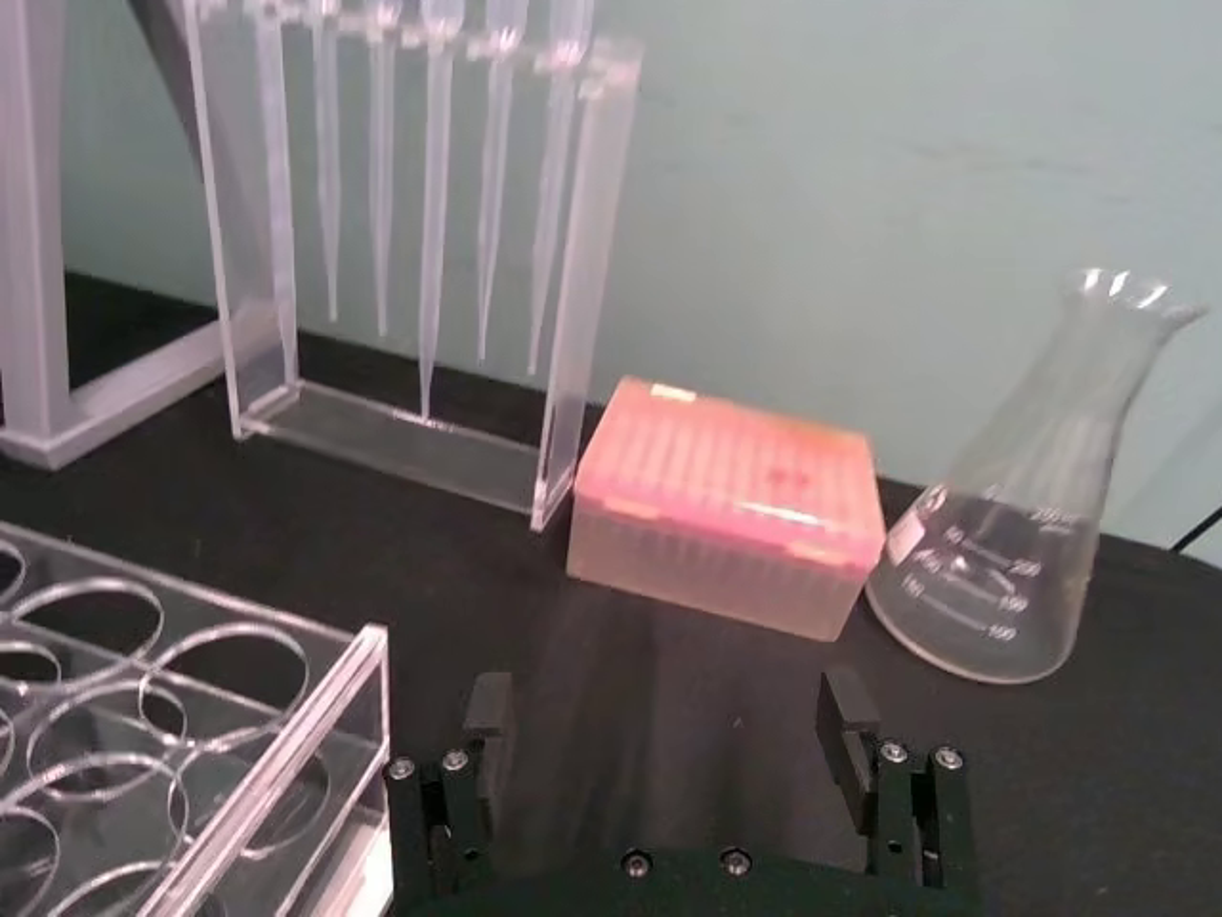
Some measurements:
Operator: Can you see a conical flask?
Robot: Yes.
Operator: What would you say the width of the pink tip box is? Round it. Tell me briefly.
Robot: About 12 centimetres, judging by the image.
